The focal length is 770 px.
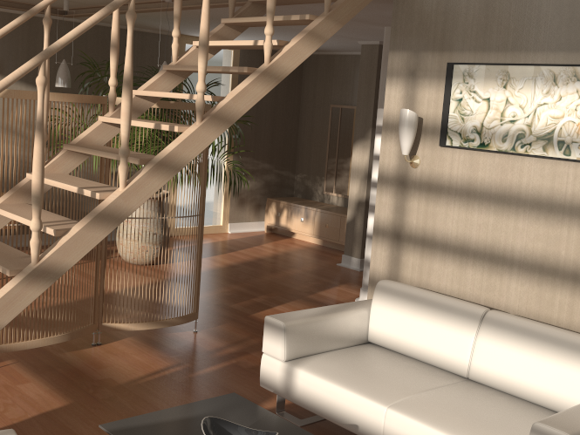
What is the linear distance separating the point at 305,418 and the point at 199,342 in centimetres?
142

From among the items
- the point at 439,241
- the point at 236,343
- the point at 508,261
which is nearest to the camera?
the point at 508,261

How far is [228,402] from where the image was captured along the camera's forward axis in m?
3.59

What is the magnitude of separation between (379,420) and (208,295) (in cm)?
344

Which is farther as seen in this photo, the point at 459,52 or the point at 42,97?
the point at 459,52

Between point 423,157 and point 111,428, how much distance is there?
2.42m

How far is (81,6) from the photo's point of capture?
7612 millimetres

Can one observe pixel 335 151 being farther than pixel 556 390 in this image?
Yes

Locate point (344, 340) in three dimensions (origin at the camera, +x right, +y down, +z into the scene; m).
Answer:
(0.30, 0.67, 4.23)

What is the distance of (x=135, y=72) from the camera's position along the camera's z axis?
344 inches

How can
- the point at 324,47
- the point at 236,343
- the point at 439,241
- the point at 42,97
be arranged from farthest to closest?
1. the point at 324,47
2. the point at 236,343
3. the point at 439,241
4. the point at 42,97

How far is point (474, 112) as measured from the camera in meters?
4.32

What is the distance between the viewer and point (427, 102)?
15.1 feet

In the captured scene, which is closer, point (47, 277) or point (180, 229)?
point (47, 277)

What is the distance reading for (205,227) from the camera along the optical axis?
382 inches

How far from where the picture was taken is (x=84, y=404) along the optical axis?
13.8 feet

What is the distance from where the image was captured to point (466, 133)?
4.38 meters

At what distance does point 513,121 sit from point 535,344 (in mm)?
1243

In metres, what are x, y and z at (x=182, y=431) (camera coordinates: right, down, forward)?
(-0.44, 0.89, 3.25)

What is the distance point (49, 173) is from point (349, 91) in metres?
5.81

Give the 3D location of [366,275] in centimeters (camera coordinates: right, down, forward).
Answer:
(67, 51, 677)

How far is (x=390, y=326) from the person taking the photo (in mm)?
4228

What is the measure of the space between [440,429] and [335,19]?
241cm
